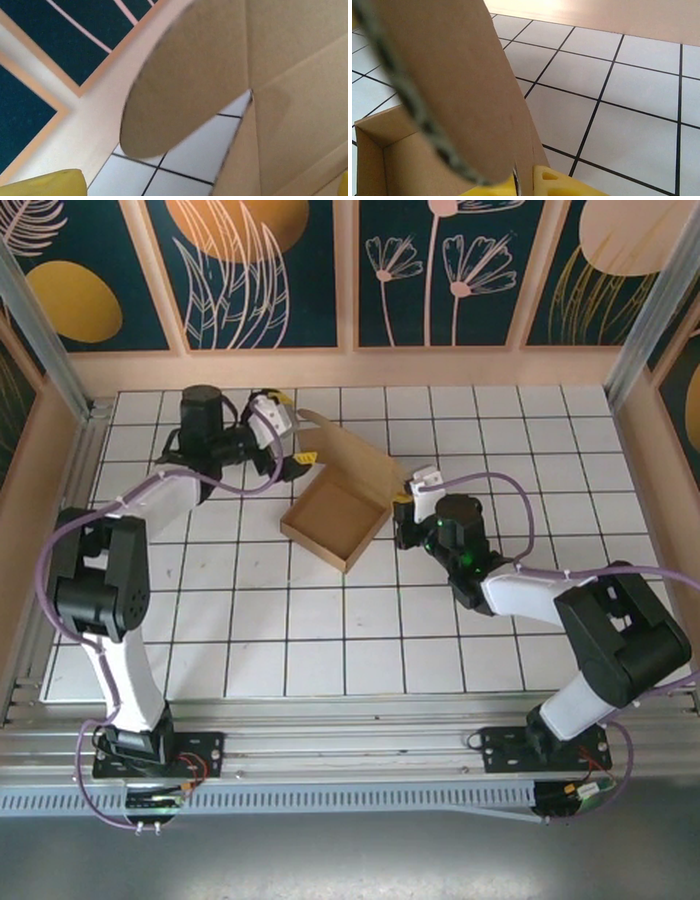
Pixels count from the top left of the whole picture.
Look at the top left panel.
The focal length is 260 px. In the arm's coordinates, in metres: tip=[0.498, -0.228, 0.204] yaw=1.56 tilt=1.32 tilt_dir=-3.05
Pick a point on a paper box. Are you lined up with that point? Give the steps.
Paper box: at (314, 63)
Where the gripper would land, going straight down: (211, 185)
Offset right in the picture ≈ 0.049 m
Offset up in the picture ≈ 0.037 m
Picture right, in the arm's axes = (cos(yaw), sin(yaw)) = (cos(1.56), sin(1.56)) = (0.011, 1.000)
Picture up, in the arm's axes = (-sin(yaw), cos(yaw)) = (-1.000, 0.011)
Move = offset right * picture right + offset up * picture up = 0.049 * (0.011, 1.000) + 0.037 * (-1.000, 0.011) = (-0.036, 0.049) m
New position = tip + move = (0.498, -0.228) + (-0.036, 0.049) = (0.462, -0.179) m
Distance to move = sqrt((-0.036)^2 + 0.049^2) = 0.061 m
Lined up (within 0.02 m)? 0.061 >= 0.02, so no
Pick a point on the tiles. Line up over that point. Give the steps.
Tiles: at (190, 157)
Where the gripper would land, going straight down: (211, 185)
Offset right in the picture ≈ -0.103 m
Offset up in the picture ≈ 0.151 m
Picture right, in the arm's axes = (cos(yaw), sin(yaw)) = (cos(1.56), sin(1.56)) = (0.011, 1.000)
Picture up, in the arm's axes = (-sin(yaw), cos(yaw)) = (-1.000, 0.011)
Move = offset right * picture right + offset up * picture up = -0.103 * (0.011, 1.000) + 0.151 * (-1.000, 0.011) = (-0.152, -0.101) m
New position = tip + move = (0.498, -0.228) + (-0.152, -0.101) = (0.346, -0.329) m
Distance to move = sqrt((-0.152)^2 + (-0.101)^2) = 0.182 m
Lined up to begin with (within 0.02 m)? 0.182 >= 0.02, so no
